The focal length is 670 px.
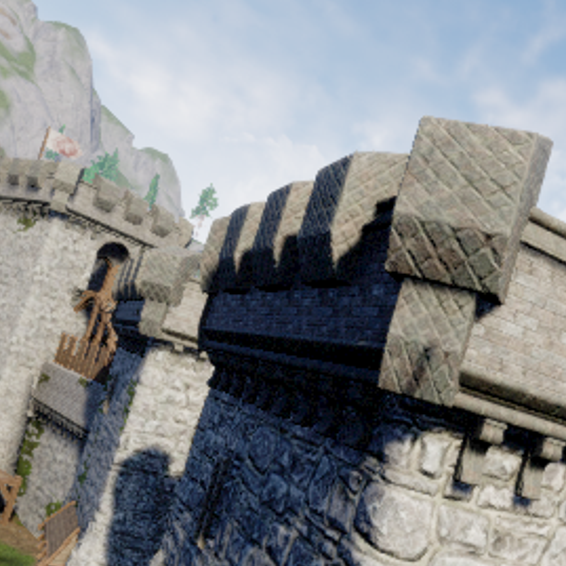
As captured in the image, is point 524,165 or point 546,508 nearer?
point 524,165

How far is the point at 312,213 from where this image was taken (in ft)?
34.2

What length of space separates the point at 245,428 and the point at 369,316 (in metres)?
5.57

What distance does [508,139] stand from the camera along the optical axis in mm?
7292

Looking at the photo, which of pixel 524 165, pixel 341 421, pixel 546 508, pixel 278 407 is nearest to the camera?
pixel 524 165

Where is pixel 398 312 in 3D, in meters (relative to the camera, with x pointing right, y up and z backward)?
(1.35, -0.35, -7.63)

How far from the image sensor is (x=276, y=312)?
12216 millimetres

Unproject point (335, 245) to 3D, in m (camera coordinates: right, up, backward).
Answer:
(0.78, 0.50, -9.48)

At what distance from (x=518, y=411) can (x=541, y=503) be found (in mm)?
1560

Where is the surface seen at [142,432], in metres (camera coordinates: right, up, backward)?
(-5.16, -5.76, -26.32)

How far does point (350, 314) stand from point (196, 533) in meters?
6.90

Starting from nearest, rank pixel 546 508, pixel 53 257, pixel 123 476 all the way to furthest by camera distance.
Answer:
pixel 546 508, pixel 123 476, pixel 53 257

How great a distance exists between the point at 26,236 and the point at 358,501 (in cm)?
4682

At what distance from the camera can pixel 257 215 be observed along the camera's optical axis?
569 inches

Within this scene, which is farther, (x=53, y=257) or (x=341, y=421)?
(x=53, y=257)

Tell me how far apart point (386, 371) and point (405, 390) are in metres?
0.31

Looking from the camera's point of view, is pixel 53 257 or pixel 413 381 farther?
pixel 53 257

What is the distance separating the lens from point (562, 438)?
7964 mm

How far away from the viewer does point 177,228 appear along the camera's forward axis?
5616 cm

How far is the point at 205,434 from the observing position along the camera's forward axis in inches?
621

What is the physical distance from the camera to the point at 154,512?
1034 inches

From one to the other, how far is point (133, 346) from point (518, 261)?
2443cm

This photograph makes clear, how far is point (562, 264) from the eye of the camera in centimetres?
793
